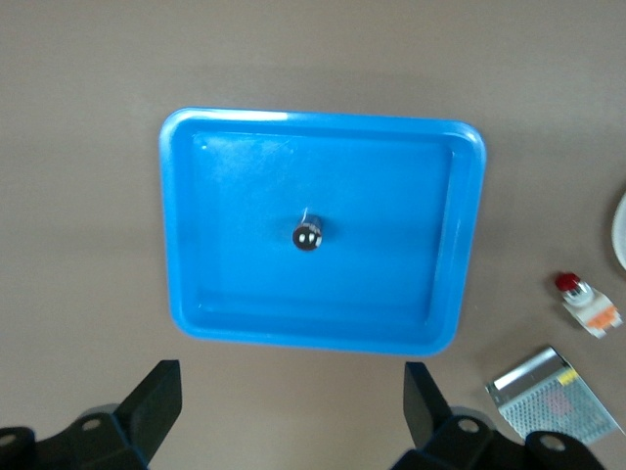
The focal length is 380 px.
- Need depth of the surface at column 136, row 127 from the camera.
A: 41.2 cm B: 80.0 cm
- A: 41.2 cm
- camera distance: the surface at column 75, row 344 less than the surface at column 581, row 236?
A: Yes B: No
- B: No
- What's the depth to the surface at column 182, row 247?
A: 21.4 cm B: 42.9 cm
- B: 42.9 cm
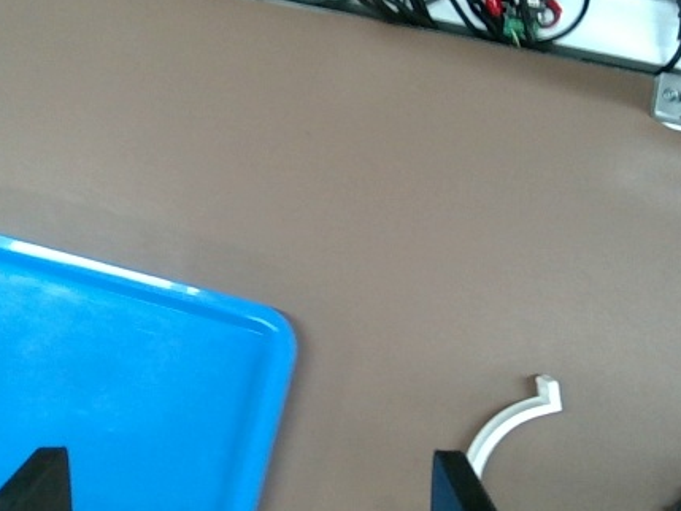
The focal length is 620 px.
- Need depth of the surface at column 3, row 388 from the camera.
A: 51.2 cm B: 30.0 cm
- A: 51.2 cm
- What's the depth to the surface at column 170, row 340?
A: 52.5 cm B: 24.7 cm
- A: 52.5 cm
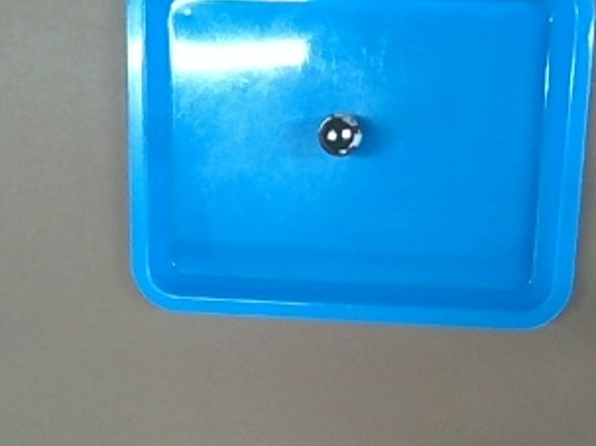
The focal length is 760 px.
- Need depth of the surface at column 205, row 260 from the camera.
A: 61.0 cm B: 30.6 cm
- A: 61.0 cm
- What's the depth to the surface at column 360, row 201?
A: 121.4 cm B: 58.7 cm C: 28.4 cm
- B: 58.7 cm
